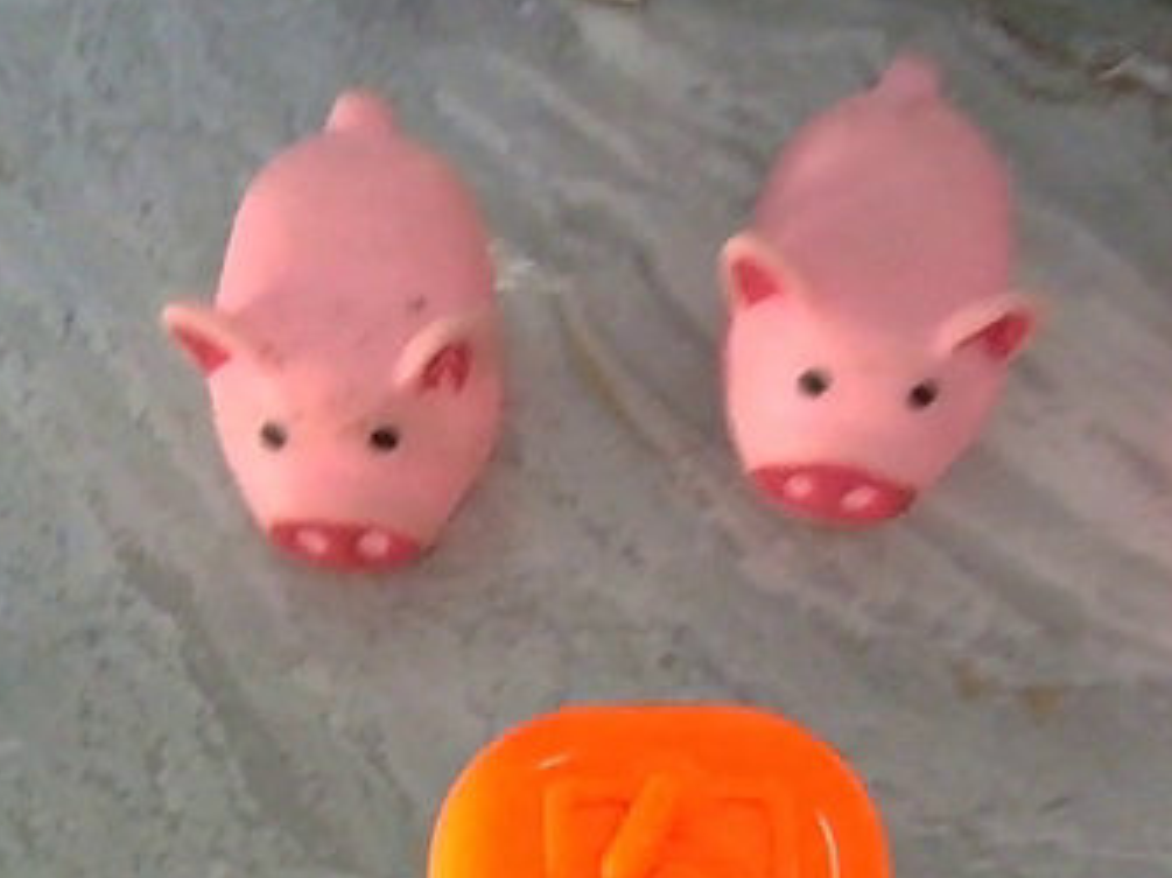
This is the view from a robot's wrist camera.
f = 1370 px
Query: The length of the pink pigs at (x=893, y=313) is what?
Result: 45 mm
Query: What's the pink pigs at (x=893, y=313)'s width?
Result: 32 mm
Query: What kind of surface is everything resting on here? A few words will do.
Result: A grey, stone-like surface with streaks
Query: How far away does the pink pigs at (x=893, y=313) sit from the point where this was shot?
Result: 138 mm
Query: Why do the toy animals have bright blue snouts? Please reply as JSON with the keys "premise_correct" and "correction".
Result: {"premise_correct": false, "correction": "The snouts are not blue; they are a dark pinkish red with paler nostrils."}
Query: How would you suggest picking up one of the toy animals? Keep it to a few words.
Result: Grip gently around its rounded body
